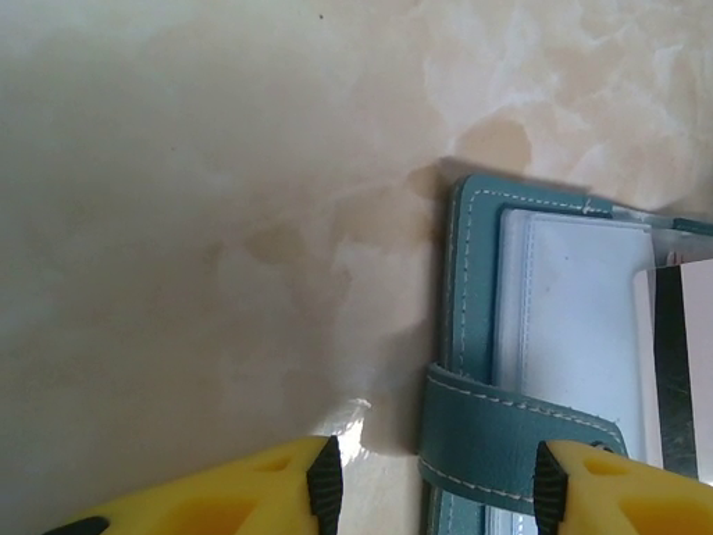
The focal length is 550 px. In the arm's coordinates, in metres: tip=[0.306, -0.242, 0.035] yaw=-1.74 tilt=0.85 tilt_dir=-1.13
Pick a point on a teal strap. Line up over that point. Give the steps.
Teal strap: pixel (481, 431)
Where the gripper would land: (369, 436)
Gap right in the picture ≈ 0.014 m
Gap up in the picture ≈ 0.002 m
Picture right, in the arm's axes = (cos(yaw), sin(yaw)) = (cos(-1.74), sin(-1.74)) = (-0.168, -0.986)
Picture up, in the arm's axes = (-sin(yaw), cos(yaw)) = (0.986, -0.168)
Move = gap right × picture right + gap up × picture up = 0.014 × (-0.168, -0.986) + 0.002 × (0.986, -0.168) = (0.000, -0.014) m
New position = tip + move = (0.306, -0.242) + (0.000, -0.014) = (0.306, -0.256) m
Length of the move = √(0.000² + (-0.014)²) = 0.014 m
Lined up already (within 0.02 m)? 0.014 < 0.02, so yes
